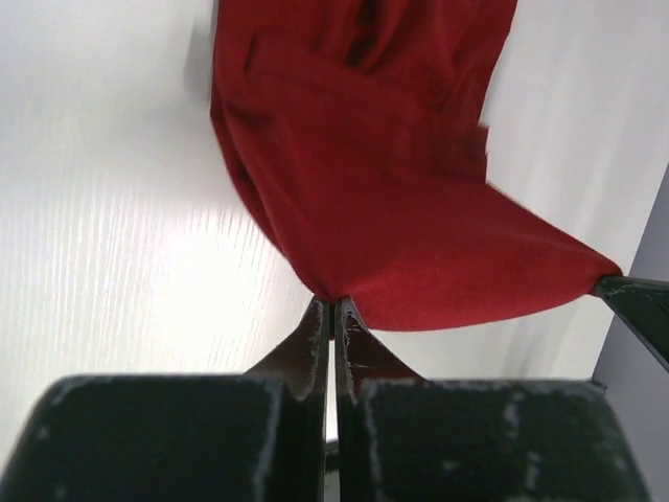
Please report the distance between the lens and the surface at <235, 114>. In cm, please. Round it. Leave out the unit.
23
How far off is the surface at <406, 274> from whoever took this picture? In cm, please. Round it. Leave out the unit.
17
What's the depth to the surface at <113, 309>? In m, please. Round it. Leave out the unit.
0.23
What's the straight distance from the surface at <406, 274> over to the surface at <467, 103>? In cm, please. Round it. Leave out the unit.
21
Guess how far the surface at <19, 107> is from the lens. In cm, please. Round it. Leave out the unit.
18
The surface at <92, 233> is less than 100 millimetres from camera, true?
No
